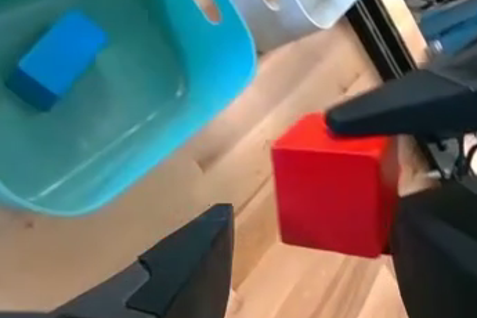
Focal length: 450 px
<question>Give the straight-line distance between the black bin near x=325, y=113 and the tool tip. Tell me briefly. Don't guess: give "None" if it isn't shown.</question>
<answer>None</answer>
